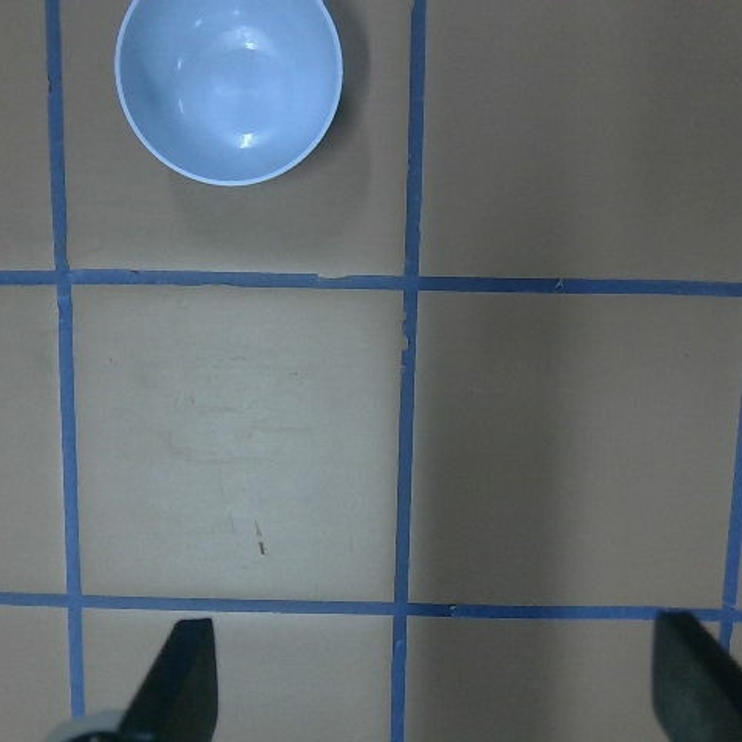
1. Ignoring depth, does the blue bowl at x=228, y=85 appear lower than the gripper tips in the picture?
No
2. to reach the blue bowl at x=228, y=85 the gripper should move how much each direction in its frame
Left 111 millimeters, up 210 millimeters, forward 336 millimeters
